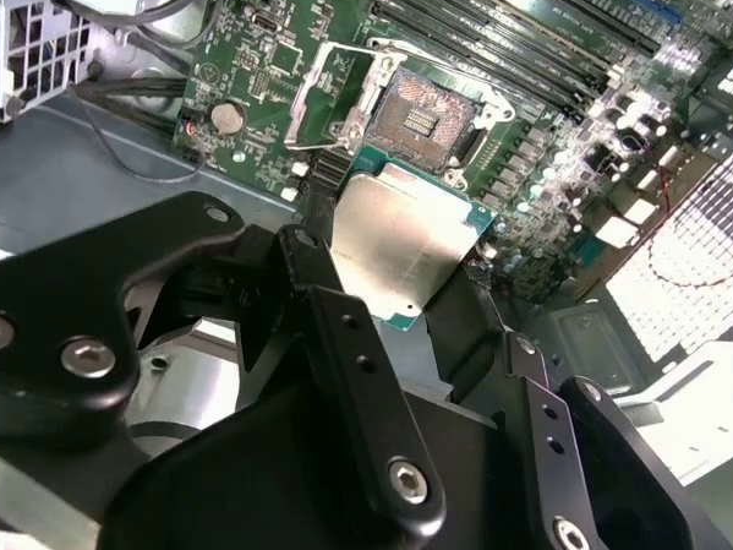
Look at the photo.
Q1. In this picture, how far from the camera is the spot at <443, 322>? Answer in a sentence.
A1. It's roughly 0.148 m from the lens.

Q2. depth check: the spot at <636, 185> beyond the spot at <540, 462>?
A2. yes

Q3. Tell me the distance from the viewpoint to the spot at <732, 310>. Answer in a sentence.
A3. It's about 0.251 m away.

